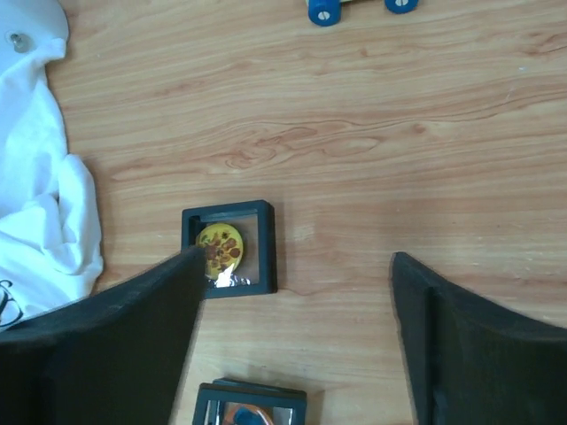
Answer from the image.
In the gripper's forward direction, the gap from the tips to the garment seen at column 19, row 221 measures 5 inches.
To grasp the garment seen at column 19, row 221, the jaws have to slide left.
